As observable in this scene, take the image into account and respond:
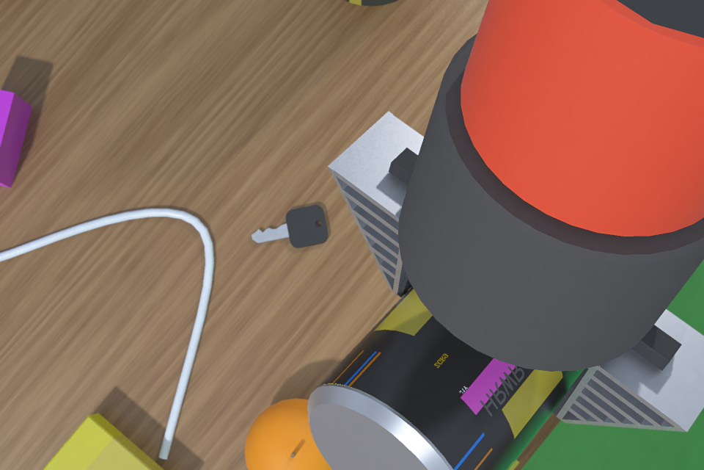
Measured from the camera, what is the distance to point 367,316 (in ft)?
2.303

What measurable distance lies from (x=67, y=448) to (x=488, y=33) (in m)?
0.483

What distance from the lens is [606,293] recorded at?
0.931 ft

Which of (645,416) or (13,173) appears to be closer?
(645,416)

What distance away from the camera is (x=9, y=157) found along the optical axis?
2.283 feet

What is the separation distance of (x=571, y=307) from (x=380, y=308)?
415 mm

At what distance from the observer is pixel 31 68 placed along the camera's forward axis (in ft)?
2.363

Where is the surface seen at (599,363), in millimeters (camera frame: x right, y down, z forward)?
(71, 37, 322)

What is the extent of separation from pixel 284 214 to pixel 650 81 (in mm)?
494

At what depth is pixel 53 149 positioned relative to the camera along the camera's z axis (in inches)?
28.13

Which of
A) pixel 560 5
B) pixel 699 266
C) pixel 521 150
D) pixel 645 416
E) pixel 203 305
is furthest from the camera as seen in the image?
pixel 699 266

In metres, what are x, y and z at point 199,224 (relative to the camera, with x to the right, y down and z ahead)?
(-0.096, -0.007, 0.704)

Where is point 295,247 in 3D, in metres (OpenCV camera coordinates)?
(-0.035, 0.008, 0.703)

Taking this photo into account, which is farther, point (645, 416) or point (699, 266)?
point (699, 266)

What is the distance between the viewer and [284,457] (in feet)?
2.092

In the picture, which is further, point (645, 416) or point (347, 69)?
point (347, 69)

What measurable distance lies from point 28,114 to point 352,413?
43.6cm

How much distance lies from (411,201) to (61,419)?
443 millimetres

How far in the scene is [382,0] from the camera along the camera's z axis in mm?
708

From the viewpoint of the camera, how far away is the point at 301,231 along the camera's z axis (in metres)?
0.704

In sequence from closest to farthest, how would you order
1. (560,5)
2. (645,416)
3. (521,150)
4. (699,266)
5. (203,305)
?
(560,5)
(521,150)
(645,416)
(203,305)
(699,266)

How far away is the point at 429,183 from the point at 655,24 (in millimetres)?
95

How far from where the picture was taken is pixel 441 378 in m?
0.352
